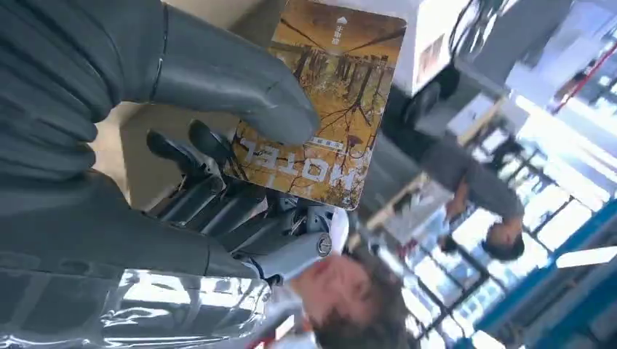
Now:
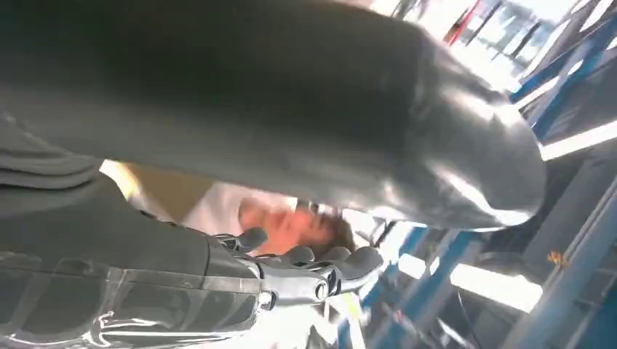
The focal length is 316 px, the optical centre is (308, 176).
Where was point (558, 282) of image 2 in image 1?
out of view
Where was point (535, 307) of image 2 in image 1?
out of view
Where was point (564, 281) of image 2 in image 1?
out of view
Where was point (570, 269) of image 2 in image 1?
out of view
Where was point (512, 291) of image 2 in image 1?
out of view
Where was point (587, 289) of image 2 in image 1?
out of view
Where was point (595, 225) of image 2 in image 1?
out of view
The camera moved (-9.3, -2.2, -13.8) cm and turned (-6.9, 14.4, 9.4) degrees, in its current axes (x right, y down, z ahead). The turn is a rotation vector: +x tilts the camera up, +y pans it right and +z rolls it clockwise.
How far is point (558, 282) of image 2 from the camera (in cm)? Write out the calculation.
Same point in image 1: out of view, so can't triangulate
Depth ≈ 213.1 cm
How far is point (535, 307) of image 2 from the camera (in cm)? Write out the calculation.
Same point in image 1: out of view, so can't triangulate
Depth ≈ 215.4 cm
